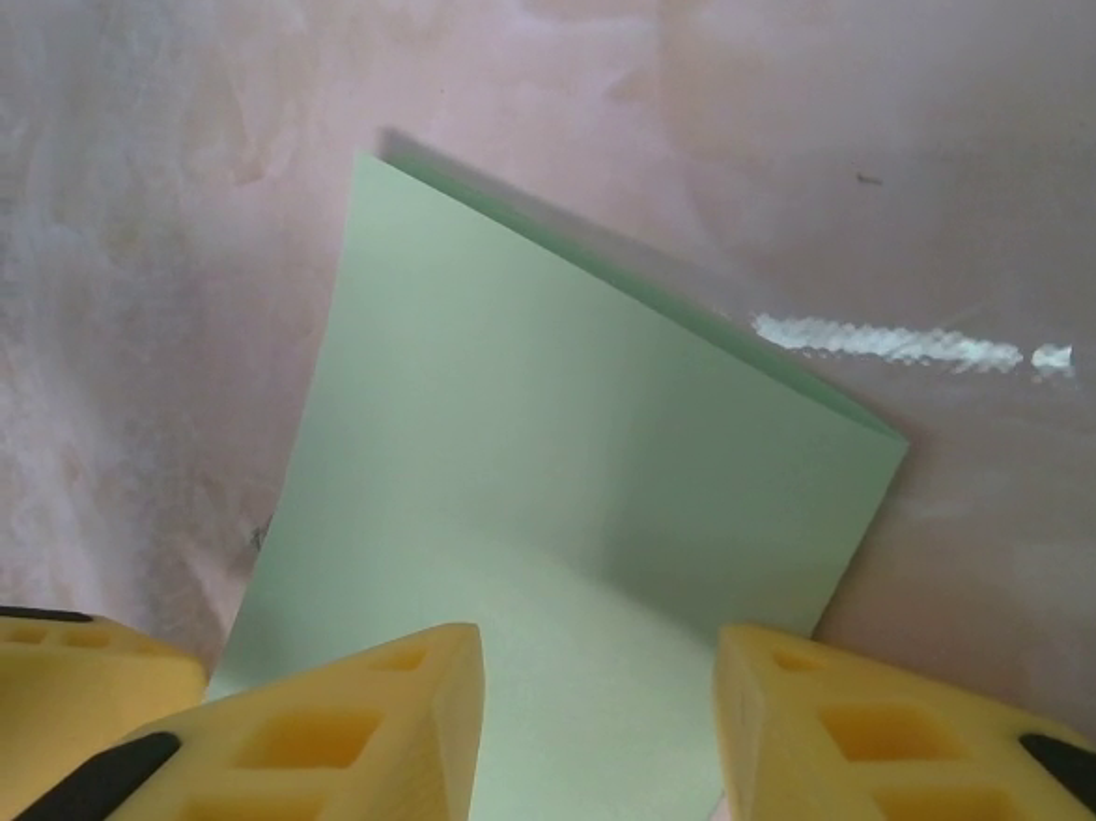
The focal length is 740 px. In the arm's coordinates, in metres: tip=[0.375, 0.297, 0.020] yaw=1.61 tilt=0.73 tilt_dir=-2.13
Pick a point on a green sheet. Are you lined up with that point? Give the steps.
Green sheet: pixel (562, 467)
Spot straight below the gripper: (640, 636)
Gap right in the image ≈ -0.012 m
Gap up in the image ≈ 0.022 m
Image right, in the arm's axes = (cos(yaw), sin(yaw)) = (cos(1.61), sin(1.61)) = (-0.039, 0.999)
Image up, in the arm's axes = (-sin(yaw), cos(yaw)) = (-0.999, -0.039)
Move = gap right × image right + gap up × image up = -0.012 × (-0.039, 0.999) + 0.022 × (-0.999, -0.039) = (-0.022, -0.013) m
Target = tip + move = (0.375, 0.297) + (-0.022, -0.013) = (0.353, 0.284) m
Distance to move = √((-0.022)² + (-0.013)²) = 0.026 m
Lined up (within 0.02 m)? 0.026 ≥ 0.02, so no
